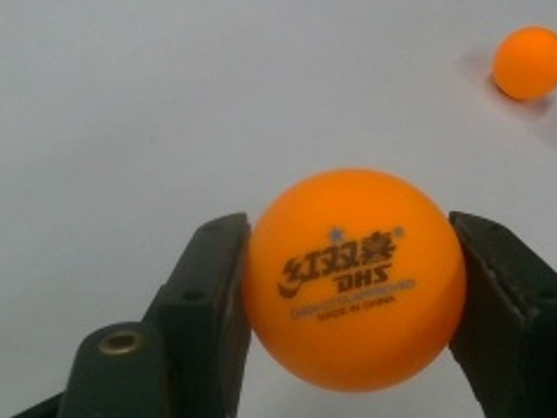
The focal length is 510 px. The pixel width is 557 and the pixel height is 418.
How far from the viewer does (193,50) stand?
0.886ft

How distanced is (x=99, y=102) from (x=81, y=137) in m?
0.023

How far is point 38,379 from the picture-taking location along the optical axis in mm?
163

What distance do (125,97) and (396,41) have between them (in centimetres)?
16.6

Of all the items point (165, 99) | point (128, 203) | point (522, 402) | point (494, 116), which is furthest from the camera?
point (494, 116)

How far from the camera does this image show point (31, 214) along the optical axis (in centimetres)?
19.6

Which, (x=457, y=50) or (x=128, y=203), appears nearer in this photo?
(x=128, y=203)

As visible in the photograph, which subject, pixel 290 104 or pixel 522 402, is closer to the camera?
pixel 522 402

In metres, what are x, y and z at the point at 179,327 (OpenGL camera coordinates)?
(-0.014, -0.017, -0.072)

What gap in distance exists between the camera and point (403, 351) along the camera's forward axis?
75 millimetres

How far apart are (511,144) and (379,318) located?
23.8cm

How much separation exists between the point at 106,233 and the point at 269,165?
0.251 feet

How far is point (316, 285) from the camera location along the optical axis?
0.237 ft

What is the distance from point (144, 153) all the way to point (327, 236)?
0.554ft

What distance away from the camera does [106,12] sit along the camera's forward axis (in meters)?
0.274

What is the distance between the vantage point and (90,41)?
0.849 ft

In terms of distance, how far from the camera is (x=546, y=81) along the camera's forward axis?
278mm

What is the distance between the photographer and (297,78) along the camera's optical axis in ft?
0.894

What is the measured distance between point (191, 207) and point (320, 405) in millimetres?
93

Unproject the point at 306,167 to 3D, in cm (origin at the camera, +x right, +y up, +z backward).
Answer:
(1.3, 1.9, -23.7)

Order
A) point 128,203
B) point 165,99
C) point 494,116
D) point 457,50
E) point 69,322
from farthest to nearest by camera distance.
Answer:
point 457,50 → point 494,116 → point 165,99 → point 128,203 → point 69,322

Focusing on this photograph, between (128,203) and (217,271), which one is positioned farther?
(128,203)

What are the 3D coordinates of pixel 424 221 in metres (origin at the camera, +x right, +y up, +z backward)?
(0.021, -0.002, -0.073)
